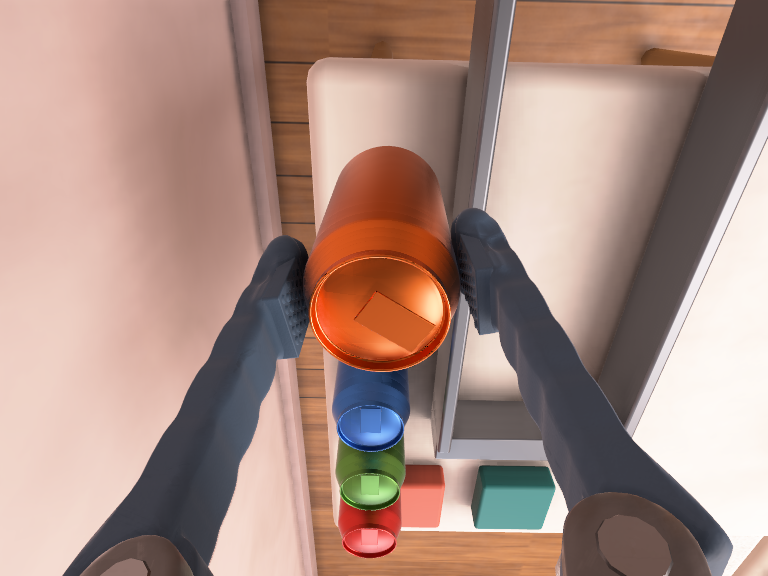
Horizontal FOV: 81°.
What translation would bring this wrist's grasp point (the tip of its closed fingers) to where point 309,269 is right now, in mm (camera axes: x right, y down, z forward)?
(-24, 4, -24)

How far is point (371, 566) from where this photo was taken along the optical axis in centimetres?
213.2

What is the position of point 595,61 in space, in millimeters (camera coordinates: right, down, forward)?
(474, -508, 1016)

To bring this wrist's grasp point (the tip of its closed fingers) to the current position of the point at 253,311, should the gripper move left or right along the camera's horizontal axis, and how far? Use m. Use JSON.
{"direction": "left", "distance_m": 0.040}

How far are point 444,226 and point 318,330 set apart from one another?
0.200 ft

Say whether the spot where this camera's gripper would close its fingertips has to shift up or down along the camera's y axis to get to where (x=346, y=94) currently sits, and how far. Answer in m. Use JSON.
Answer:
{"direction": "up", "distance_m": 0.122}

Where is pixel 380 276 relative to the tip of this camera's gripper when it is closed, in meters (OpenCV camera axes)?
(0.000, 0.006, -0.034)

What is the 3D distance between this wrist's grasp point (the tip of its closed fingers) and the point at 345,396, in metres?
0.159

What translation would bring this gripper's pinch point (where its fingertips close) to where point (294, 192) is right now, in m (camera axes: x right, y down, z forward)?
(-0.232, -0.238, 1.001)

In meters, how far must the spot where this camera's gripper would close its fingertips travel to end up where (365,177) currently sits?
0.037

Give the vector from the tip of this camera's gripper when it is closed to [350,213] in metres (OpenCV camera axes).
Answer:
(-0.011, -0.016, -0.021)

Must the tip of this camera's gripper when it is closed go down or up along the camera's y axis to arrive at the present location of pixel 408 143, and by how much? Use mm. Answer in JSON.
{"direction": "up", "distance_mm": 94}

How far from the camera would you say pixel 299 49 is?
3.297ft

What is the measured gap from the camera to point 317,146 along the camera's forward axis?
33.0 cm

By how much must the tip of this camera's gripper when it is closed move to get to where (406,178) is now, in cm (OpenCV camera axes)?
(1.0, -3.5, 0.9)

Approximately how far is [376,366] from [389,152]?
0.106 meters

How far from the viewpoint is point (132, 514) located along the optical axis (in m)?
0.083

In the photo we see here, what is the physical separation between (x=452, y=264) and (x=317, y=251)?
4.5 cm

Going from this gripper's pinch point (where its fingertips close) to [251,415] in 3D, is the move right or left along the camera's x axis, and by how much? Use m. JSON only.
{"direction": "left", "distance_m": 0.035}

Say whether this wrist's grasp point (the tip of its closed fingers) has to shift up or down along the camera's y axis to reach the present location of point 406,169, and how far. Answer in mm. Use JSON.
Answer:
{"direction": "up", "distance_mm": 41}
